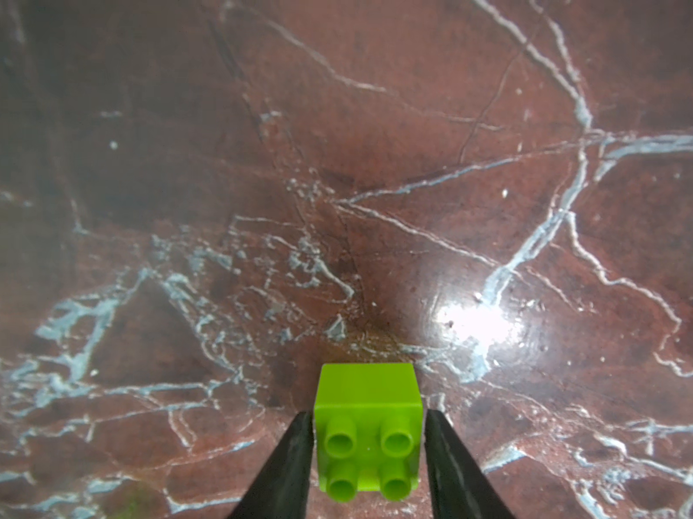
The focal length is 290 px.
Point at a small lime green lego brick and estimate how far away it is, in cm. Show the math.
Pixel: (367, 406)
Edge pixels: (316, 433), (420, 432)
Apparent size = √((420 − 316)² + (433 − 432)²) = 104 px
True size ≈ 3.0 cm
Depth = focal length × true size ÷ apparent size = 290 × 3.0 ÷ 104 = 8.4 cm
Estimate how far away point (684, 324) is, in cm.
10.0
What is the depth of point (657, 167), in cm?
8.5
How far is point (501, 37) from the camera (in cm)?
7.5
